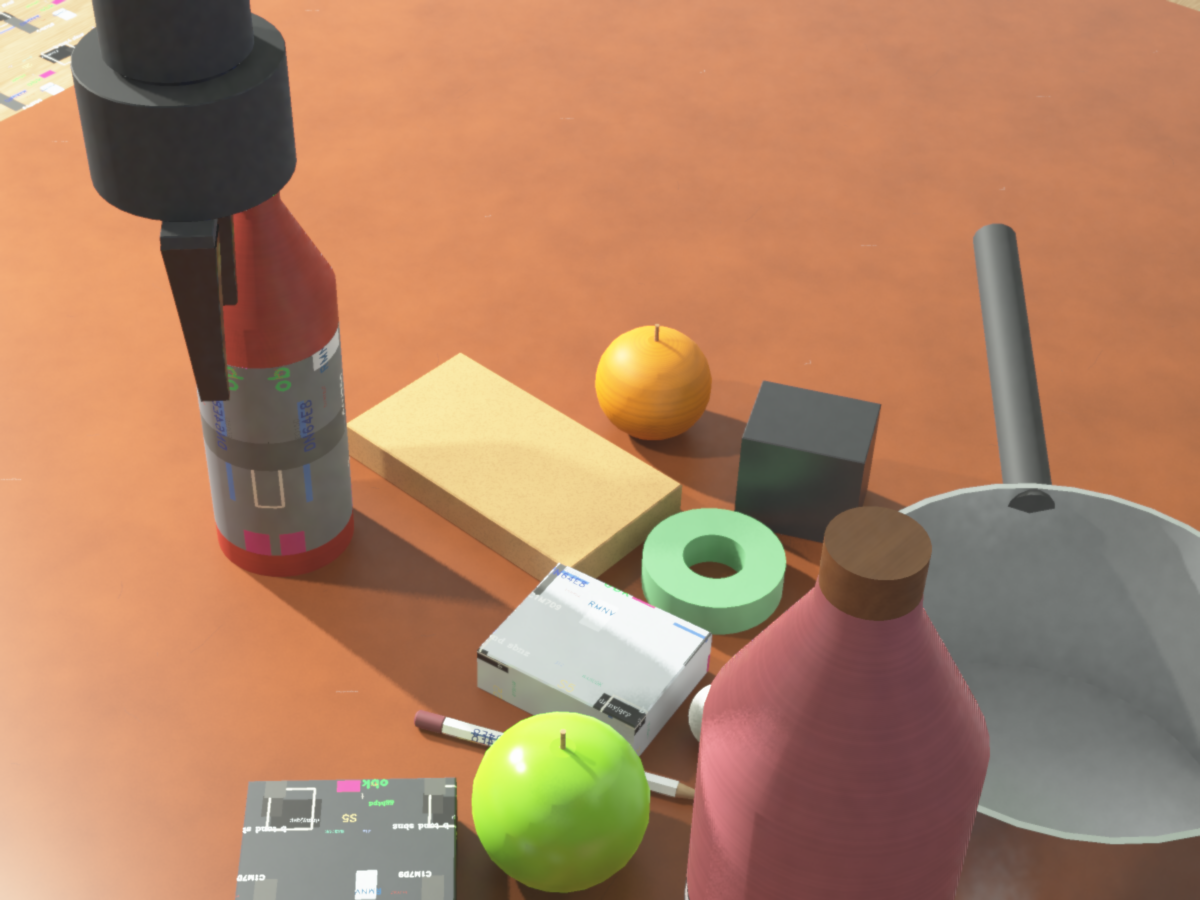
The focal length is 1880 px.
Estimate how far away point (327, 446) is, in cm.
91.0
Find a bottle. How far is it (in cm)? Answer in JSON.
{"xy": [280, 406], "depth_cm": 87.7}
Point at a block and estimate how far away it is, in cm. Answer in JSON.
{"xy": [804, 459], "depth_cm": 94.6}
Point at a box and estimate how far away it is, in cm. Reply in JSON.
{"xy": [513, 470], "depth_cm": 98.2}
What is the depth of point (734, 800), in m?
0.558
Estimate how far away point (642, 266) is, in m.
1.163
